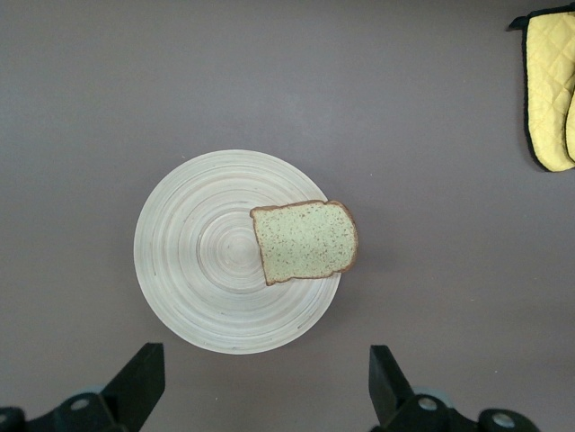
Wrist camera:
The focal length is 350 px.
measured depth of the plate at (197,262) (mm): 523
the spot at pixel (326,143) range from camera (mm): 516
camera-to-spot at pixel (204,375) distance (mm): 558
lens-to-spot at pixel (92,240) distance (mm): 527
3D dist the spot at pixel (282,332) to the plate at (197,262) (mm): 165
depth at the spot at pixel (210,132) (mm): 511
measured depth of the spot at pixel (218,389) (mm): 560
